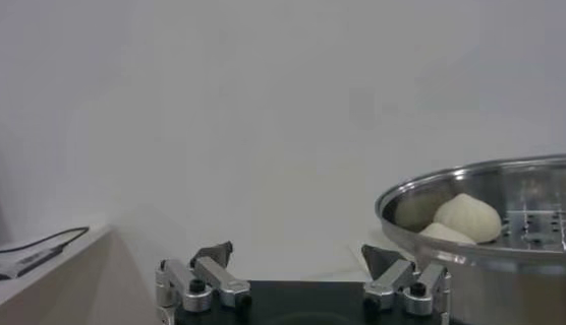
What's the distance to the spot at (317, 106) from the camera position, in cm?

64.2

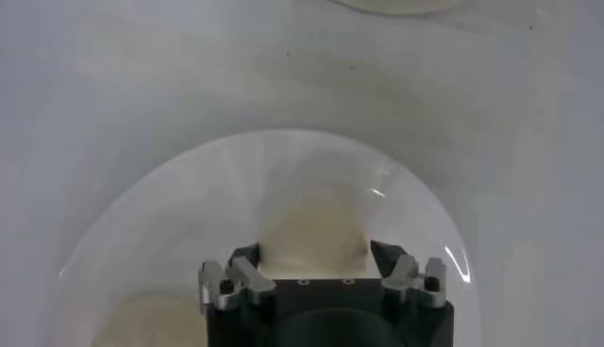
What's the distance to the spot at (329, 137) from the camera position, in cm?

22.1

